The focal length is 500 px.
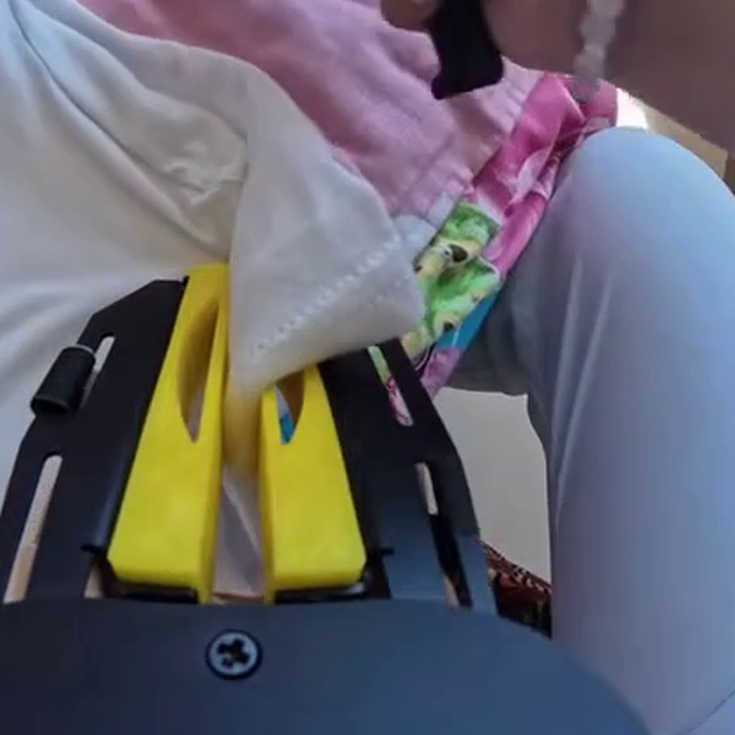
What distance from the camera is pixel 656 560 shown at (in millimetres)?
212

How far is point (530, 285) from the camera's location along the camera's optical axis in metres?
0.295

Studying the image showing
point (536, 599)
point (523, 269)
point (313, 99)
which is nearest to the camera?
point (313, 99)

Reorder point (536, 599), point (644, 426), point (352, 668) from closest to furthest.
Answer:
point (352, 668), point (644, 426), point (536, 599)

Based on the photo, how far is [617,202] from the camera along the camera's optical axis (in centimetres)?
25.8

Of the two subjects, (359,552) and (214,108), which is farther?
(214,108)

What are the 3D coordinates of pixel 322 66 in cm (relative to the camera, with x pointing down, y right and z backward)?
(-13.2, -1.5, -19.4)

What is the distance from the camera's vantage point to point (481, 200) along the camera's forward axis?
23.6 cm

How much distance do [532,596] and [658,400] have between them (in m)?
0.223

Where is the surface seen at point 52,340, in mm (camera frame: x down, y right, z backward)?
(-6, -114, -158)

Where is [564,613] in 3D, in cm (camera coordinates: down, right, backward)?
(13.7, 11.2, -25.7)

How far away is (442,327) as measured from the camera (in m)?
0.231

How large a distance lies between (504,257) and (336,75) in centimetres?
12.5

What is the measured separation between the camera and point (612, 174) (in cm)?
26.7

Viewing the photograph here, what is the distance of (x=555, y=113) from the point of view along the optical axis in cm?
26.6

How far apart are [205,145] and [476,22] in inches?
4.34

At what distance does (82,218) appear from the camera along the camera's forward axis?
0.163 metres

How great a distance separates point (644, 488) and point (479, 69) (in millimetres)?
198

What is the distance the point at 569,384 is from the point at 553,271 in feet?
0.211

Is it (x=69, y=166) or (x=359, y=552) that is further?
(x=69, y=166)

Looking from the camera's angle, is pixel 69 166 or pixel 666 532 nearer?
pixel 69 166

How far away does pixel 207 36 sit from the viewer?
0.183m
